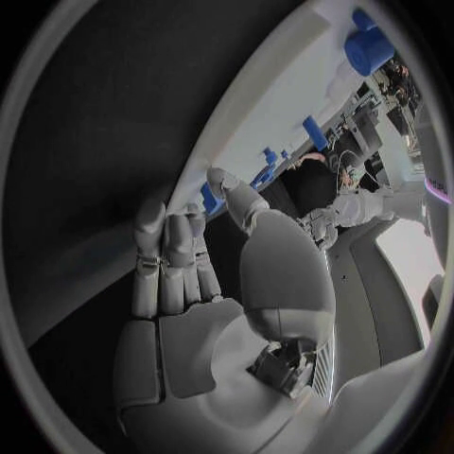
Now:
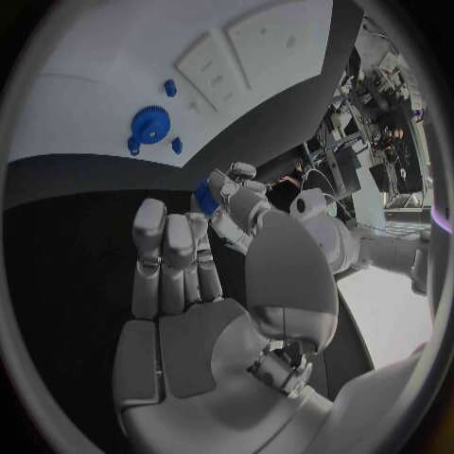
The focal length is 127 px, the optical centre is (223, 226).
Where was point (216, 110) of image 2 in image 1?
[292, 150]
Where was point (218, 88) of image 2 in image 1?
[300, 143]
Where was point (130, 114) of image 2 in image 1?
[258, 173]
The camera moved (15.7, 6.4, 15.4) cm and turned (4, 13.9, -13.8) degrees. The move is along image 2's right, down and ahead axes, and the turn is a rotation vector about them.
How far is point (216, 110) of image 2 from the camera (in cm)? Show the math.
Match in image 1: (292, 150)
Lens distortion: too large to triangulate
Estimated depth ≈ 19.3 cm
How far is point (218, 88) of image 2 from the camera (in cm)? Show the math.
Match in image 1: (300, 143)
Lens distortion: too large to triangulate
Estimated depth ≈ 14.6 cm
